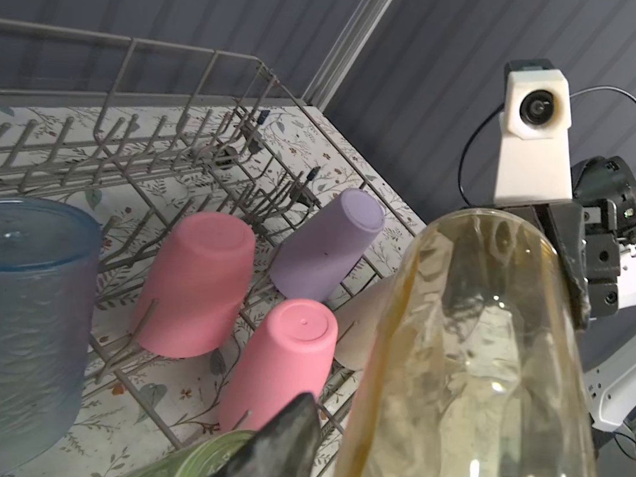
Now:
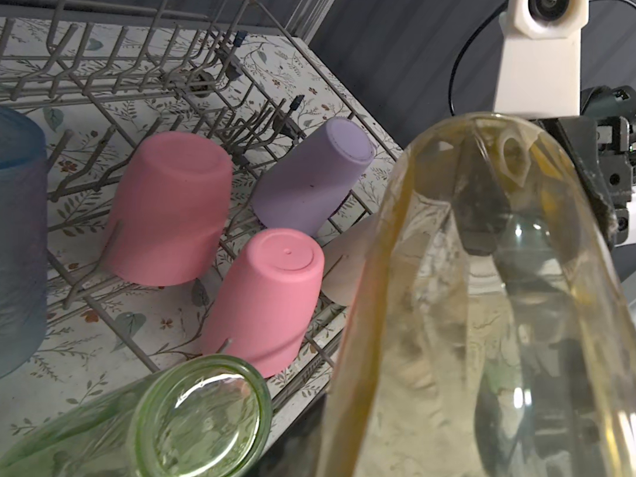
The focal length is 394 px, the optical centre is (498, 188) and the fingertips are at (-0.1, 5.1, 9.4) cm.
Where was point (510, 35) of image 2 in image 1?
[505, 135]
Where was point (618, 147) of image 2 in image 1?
[606, 226]
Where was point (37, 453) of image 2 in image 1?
out of view
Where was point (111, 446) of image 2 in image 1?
out of view
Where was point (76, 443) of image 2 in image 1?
out of view
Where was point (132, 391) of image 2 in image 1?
[163, 468]
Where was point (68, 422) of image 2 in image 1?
out of view
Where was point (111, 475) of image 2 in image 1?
out of view
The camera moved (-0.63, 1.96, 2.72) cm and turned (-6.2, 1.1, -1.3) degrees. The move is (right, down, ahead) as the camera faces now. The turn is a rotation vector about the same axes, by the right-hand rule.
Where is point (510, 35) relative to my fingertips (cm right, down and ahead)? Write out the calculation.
Match in image 1: (505, 135)
Lens distortion: small, but non-square pixels can throw off triangulation
Estimated depth ≈ 19.2 cm
Right of the camera ≈ 0.6 cm
Down from the camera ≈ -7.0 cm
Offset = (right, down, depth) - fingertips = (0.6, -7.0, 19.2) - (-0.1, 5.1, 9.4) = (0.7, -12.1, 9.8) cm
Would the fingertips close on that exact spot? no
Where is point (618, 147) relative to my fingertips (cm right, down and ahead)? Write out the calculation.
Match in image 1: (606, 226)
Lens distortion: small, but non-square pixels can throw off triangulation
Estimated depth ≈ 23.2 cm
Right of the camera = (x - centre x) * depth / focal length = (618 - 498) * 23.2 / 394 = 7.1 cm
Down from the camera = (y - centre y) * depth / focal length = (147 - 188) * 23.2 / 394 = -2.4 cm
Offset = (right, down, depth) - fingertips = (7.1, -2.4, 23.2) - (-0.1, 5.1, 9.4) = (7.2, -7.5, 13.8) cm
Would the fingertips close on that exact spot? no
